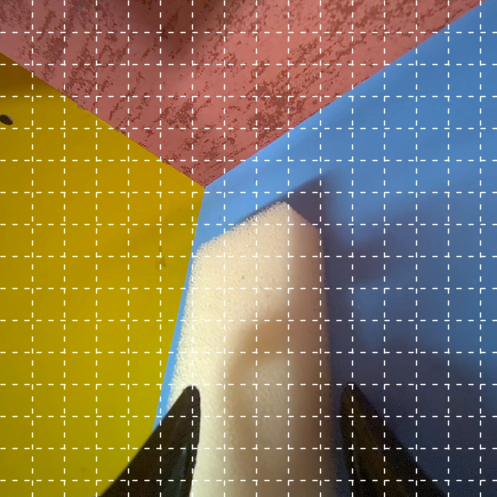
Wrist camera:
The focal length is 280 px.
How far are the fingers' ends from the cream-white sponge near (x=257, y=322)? around 27 millimetres
